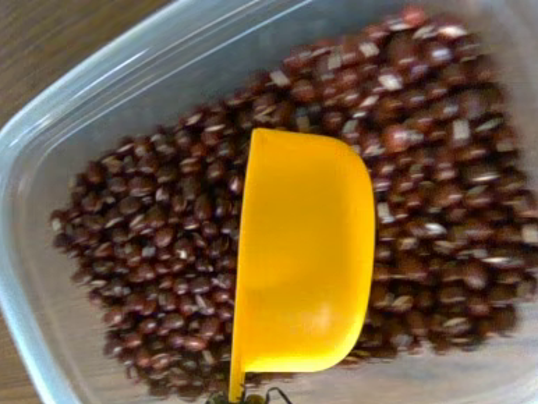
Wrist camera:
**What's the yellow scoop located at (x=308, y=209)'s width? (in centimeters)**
2.9cm

